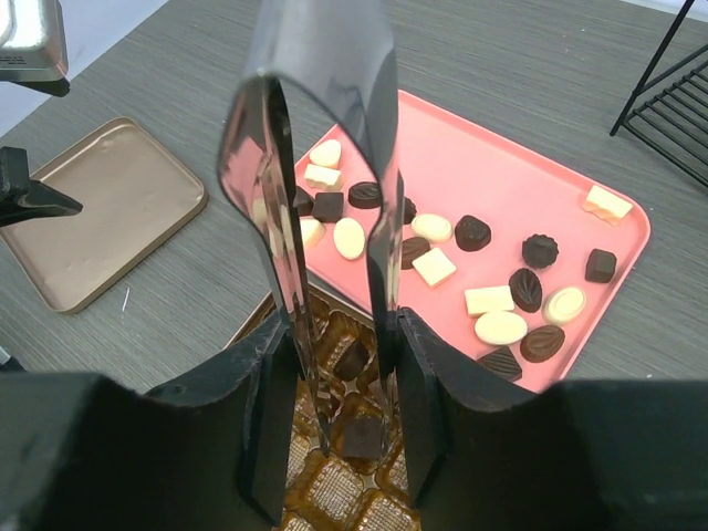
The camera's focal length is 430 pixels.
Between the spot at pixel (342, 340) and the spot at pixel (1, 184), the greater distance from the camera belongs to the spot at pixel (342, 340).
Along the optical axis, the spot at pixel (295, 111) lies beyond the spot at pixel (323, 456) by 17.3 centimetres.
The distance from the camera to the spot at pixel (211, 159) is 47.3 centimetres.
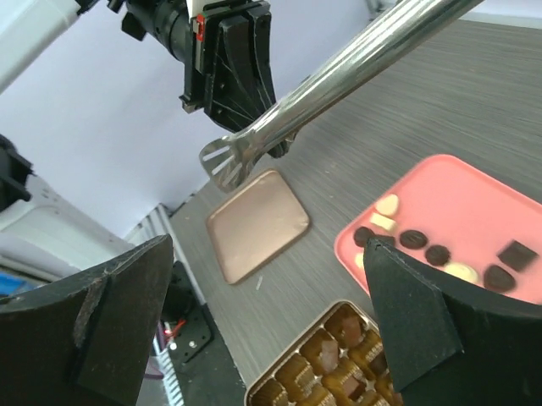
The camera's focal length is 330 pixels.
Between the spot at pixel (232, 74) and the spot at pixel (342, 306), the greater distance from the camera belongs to the spot at pixel (342, 306).
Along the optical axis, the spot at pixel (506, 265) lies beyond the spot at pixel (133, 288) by 26.6 centimetres.
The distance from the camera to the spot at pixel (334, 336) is 41.6 centimetres.
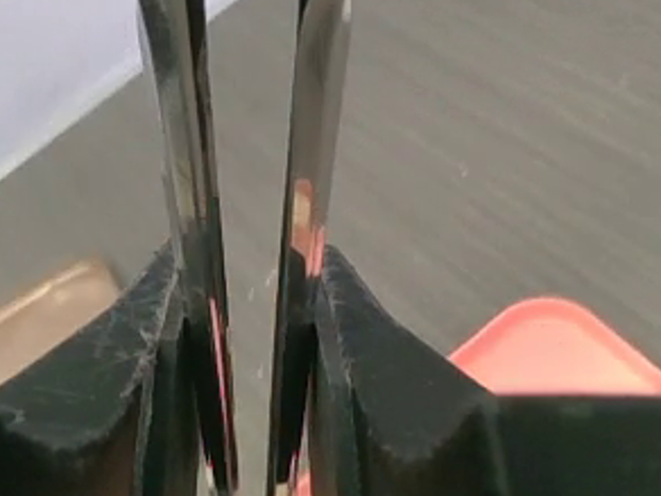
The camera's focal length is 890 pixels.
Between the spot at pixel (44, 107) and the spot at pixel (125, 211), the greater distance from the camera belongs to the spot at pixel (44, 107).
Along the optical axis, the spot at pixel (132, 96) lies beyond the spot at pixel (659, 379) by 23.5 centimetres.
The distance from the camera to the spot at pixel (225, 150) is 65.4 centimetres.
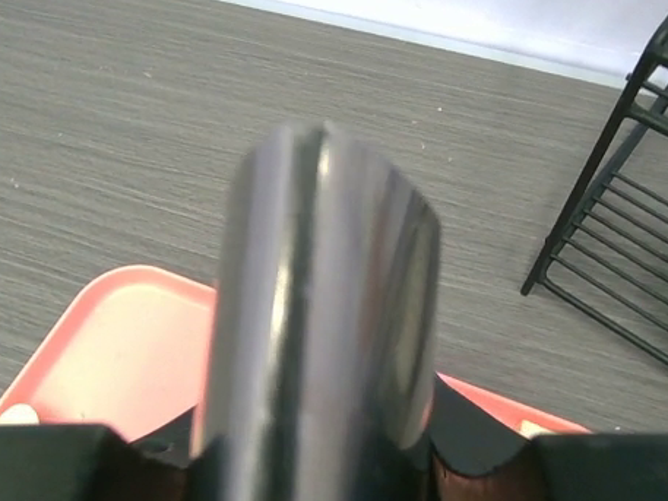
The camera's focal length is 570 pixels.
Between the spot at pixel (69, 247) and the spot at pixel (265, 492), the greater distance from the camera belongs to the spot at pixel (69, 247).
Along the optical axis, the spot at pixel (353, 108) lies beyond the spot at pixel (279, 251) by 34.3 centimetres.
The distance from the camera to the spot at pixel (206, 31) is 47.5 centimetres.
